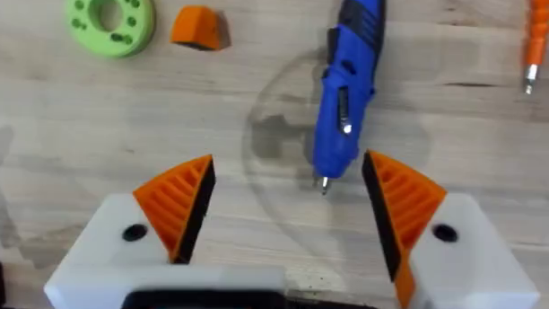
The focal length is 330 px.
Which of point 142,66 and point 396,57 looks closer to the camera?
point 396,57

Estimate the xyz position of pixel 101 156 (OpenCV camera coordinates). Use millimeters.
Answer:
(-208, 3, 399)

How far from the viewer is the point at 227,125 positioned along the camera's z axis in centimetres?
37.6

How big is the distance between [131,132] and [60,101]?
0.297 feet

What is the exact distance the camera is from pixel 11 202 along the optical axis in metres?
0.424

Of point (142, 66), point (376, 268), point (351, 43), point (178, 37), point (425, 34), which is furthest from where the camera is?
point (376, 268)

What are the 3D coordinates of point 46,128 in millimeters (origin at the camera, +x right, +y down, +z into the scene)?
(-273, -31, 397)

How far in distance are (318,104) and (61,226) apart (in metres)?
0.357

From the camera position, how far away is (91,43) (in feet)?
1.148

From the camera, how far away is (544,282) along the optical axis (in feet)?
1.257

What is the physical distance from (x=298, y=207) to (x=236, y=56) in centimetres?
18.8

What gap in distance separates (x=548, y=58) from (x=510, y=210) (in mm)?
167

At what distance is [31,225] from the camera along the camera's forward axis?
1.408ft

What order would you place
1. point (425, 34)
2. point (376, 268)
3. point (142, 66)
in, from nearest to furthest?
1. point (425, 34)
2. point (142, 66)
3. point (376, 268)

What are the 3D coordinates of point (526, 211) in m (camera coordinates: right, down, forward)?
(0.285, 0.064, 0.367)

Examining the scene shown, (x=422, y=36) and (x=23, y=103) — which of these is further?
(x=23, y=103)

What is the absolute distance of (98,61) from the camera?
0.374 m

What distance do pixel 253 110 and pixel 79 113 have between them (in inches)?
8.13

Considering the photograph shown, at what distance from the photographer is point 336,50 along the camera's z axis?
31.7 centimetres

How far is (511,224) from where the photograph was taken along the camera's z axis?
37.2 cm

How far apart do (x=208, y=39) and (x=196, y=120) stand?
0.325 ft

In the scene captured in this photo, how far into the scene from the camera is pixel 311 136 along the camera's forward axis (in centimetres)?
37.1
